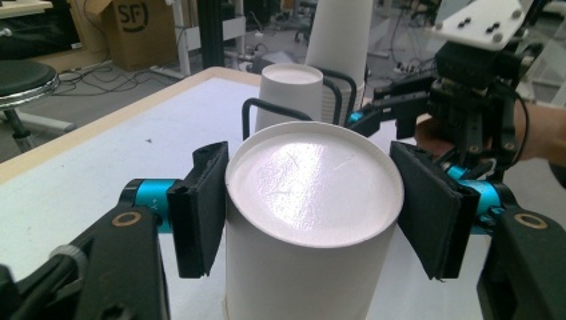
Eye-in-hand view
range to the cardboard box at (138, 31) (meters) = 2.24
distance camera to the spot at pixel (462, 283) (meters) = 0.25
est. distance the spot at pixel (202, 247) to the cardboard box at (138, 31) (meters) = 2.63
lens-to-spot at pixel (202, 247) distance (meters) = 0.08
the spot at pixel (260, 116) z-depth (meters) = 0.26
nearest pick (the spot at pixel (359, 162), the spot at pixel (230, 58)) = spot at pixel (359, 162)
